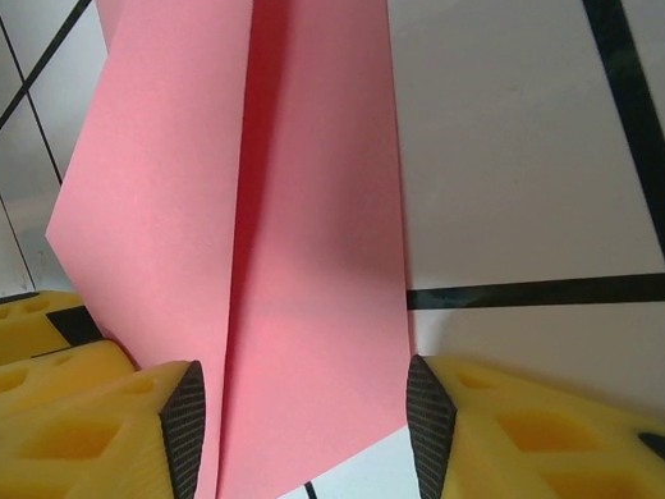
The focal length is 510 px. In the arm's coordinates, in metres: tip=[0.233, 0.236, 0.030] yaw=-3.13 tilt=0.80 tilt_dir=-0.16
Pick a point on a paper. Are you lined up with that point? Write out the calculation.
Paper: pixel (319, 333)
Spot straight below the gripper: (370, 339)
Error right in the image ~ -0.014 m
Error up in the image ~ -0.005 m
Image right, in the arm's axes = (cos(yaw), sin(yaw)) = (cos(-3.13), sin(-3.13)) = (-1.000, -0.012)
Image up, in the arm's axes = (-sin(yaw), cos(yaw)) = (0.012, -1.000)
Move = error right * image right + error up * image up = -0.014 * (-1.000, -0.012) + (-0.005) * (0.012, -1.000) = (0.014, 0.005) m
Goal = tip + move = (0.233, 0.236) + (0.014, 0.005) = (0.247, 0.241) m
Length of the move = sqrt(0.014**2 + 0.005**2) = 0.015 m
Lined up (within 0.02 m)? 0.015 < 0.02, so yes
